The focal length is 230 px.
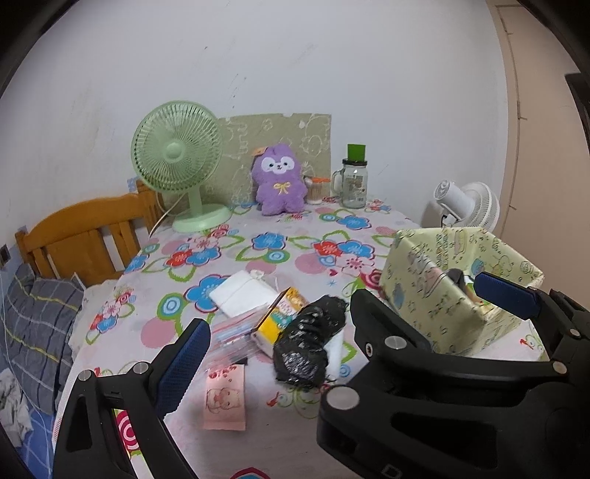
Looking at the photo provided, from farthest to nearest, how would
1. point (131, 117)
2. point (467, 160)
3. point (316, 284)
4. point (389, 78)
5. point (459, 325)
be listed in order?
point (467, 160) > point (389, 78) > point (131, 117) > point (316, 284) > point (459, 325)

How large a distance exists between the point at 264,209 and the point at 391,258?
0.402 meters

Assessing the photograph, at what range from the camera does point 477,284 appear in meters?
0.127

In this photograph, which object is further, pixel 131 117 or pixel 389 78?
pixel 389 78

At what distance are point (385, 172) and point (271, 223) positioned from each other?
486mm

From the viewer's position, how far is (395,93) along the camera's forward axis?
59.6 centimetres

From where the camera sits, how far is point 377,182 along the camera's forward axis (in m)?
0.762

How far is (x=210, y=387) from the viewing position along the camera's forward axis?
19.0 centimetres

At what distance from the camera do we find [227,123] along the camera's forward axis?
22.49 inches

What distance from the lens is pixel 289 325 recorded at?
0.206 meters

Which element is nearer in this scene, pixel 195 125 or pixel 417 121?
pixel 195 125

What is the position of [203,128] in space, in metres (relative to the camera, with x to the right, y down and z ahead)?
(-0.198, -0.274, 0.394)

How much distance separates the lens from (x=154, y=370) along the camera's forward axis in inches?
2.62

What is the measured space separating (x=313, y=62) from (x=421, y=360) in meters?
0.784

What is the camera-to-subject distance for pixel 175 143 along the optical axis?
0.376 meters

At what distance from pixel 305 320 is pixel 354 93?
2.390ft

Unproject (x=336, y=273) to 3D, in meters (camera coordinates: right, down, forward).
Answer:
(0.062, 0.025, 0.364)
